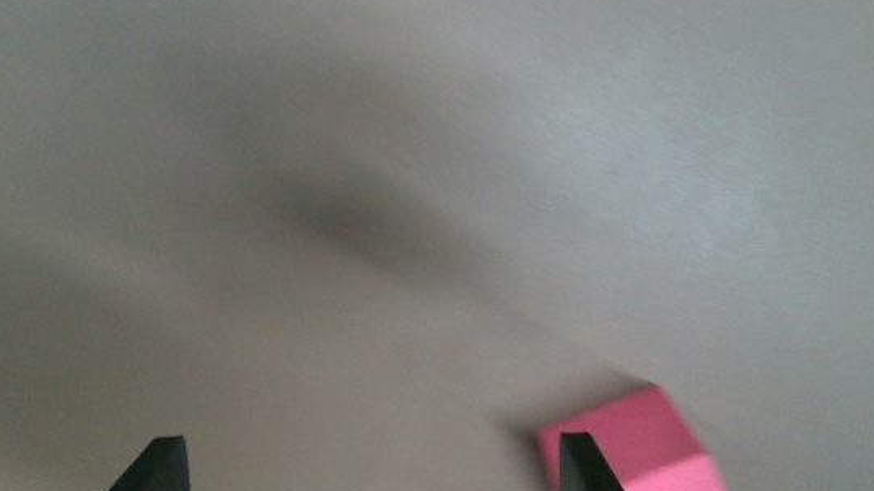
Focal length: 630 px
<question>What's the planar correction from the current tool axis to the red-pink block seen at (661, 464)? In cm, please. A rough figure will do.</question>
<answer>right 11cm, then down 4cm</answer>
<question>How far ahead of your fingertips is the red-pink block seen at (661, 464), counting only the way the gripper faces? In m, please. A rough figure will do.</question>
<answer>approx. 0.07m</answer>
